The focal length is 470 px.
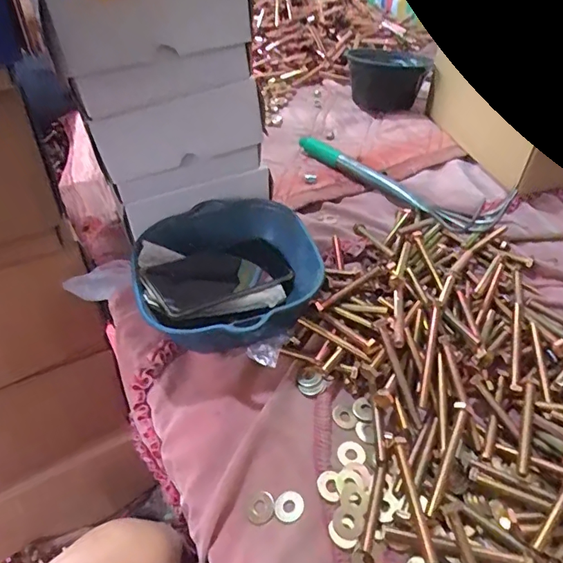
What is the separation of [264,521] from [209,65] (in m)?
0.421

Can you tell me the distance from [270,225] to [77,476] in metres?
0.512

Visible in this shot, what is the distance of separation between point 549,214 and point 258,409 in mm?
513

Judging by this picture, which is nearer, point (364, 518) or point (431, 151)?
point (364, 518)

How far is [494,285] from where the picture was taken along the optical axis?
53.9 centimetres

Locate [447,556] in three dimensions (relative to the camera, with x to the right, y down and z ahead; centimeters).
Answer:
(12.5, 20.7, 35.3)

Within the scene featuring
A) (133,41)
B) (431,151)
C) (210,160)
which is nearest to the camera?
(133,41)

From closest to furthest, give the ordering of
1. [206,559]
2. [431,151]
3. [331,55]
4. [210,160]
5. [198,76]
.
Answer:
1. [206,559]
2. [198,76]
3. [210,160]
4. [431,151]
5. [331,55]

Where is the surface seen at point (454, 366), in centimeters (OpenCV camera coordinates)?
(16.7, 8.2, 45.1)

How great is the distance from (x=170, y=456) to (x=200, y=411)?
1.85 inches

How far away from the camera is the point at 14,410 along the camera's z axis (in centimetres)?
58.6

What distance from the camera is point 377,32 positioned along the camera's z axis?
1.029m

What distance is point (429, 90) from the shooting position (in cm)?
84.5

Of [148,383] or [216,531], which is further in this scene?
[148,383]

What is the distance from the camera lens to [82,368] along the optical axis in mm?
607

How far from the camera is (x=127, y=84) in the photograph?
430 mm

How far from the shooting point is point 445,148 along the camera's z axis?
0.784 metres

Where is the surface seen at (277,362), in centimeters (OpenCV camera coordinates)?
(-0.5, 8.2, 47.3)

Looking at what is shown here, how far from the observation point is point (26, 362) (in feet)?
1.796

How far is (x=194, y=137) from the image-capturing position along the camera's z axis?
0.494m

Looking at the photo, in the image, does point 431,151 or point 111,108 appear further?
point 431,151

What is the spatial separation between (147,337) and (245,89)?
0.932 ft

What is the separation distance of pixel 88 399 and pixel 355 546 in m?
0.433
